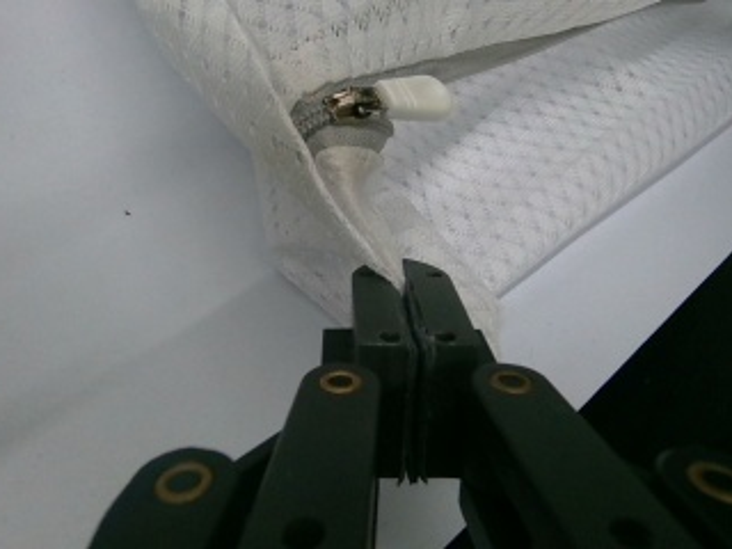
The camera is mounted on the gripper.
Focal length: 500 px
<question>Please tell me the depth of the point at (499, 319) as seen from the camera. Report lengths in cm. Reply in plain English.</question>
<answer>The camera is 13.2 cm from the point at (499, 319).</answer>
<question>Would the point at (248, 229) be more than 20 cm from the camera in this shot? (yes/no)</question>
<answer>no</answer>
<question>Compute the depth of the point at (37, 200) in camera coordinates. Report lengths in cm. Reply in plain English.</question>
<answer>About 12.8 cm from the camera.</answer>
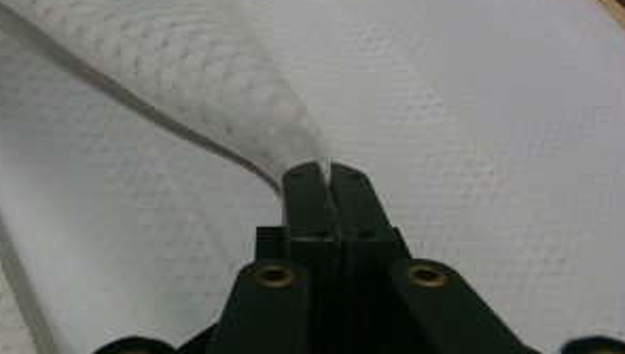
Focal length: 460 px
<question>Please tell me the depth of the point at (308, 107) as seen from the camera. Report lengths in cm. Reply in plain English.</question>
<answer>The camera is 22.2 cm from the point at (308, 107).</answer>
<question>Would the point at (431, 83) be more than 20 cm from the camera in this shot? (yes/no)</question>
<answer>yes</answer>
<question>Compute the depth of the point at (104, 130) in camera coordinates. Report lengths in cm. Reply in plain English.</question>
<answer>About 18.1 cm from the camera.</answer>
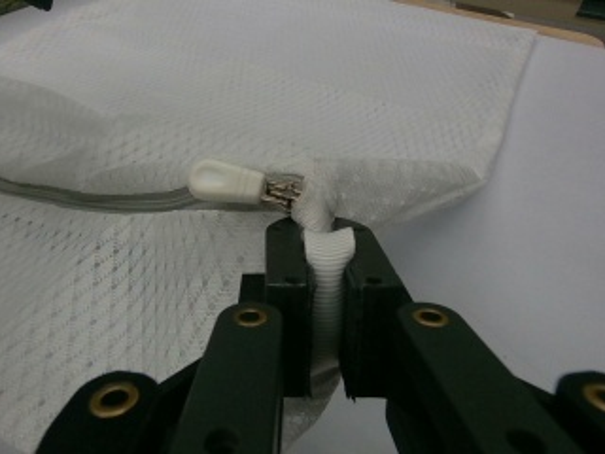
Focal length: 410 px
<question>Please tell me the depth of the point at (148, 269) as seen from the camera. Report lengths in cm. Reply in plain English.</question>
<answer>The camera is 17.8 cm from the point at (148, 269).</answer>
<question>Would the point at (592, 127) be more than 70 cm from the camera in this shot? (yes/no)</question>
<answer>no</answer>
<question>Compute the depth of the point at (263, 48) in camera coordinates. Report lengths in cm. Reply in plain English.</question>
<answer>About 34.2 cm from the camera.</answer>
